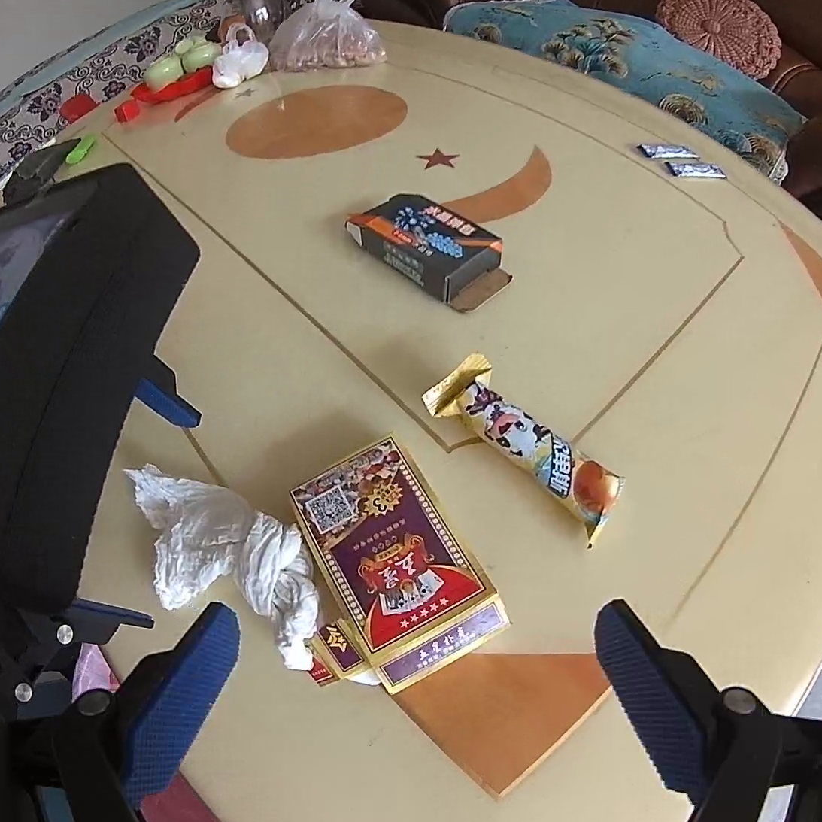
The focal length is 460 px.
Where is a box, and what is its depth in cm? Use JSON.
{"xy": [419, 602], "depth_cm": 18.3}
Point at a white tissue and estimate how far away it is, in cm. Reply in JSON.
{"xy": [214, 535], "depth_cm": 19.7}
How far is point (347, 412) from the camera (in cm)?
24.2
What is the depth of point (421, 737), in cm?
18.5
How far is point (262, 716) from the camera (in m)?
0.189
